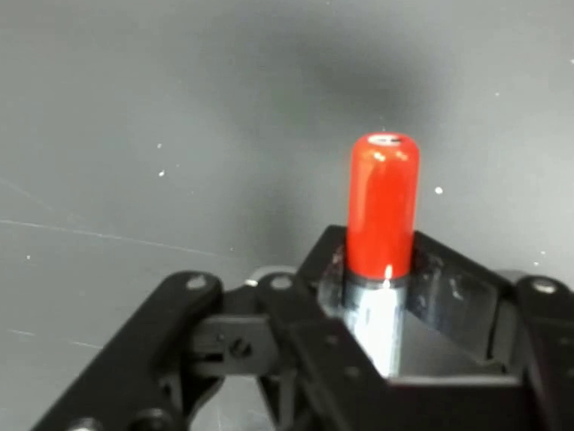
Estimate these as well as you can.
Question: To push the red cap at (x=383, y=151) aside, should the gripper travel along the left or right part of the frame?
Answer: right

Question: When the red cap at (x=383, y=151) is dragged toward the photo's centre, which side of it leads, right or left?
Answer: left

